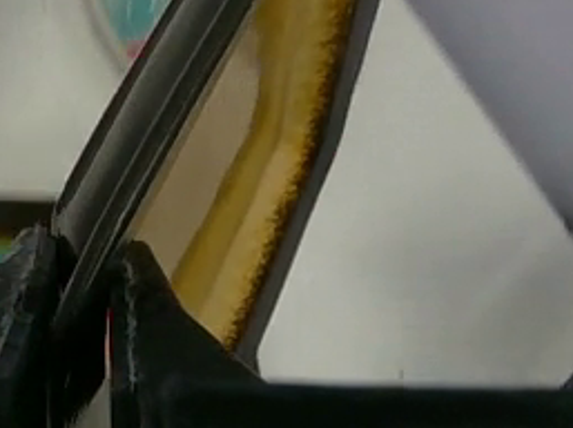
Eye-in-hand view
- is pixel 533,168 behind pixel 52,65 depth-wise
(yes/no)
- yes
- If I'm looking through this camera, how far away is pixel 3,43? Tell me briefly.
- 0.499m from the camera.
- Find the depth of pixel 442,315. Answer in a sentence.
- It's about 0.620m away.
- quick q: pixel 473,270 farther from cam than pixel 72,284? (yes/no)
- yes
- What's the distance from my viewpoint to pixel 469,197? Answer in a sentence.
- I'd say 0.672m.
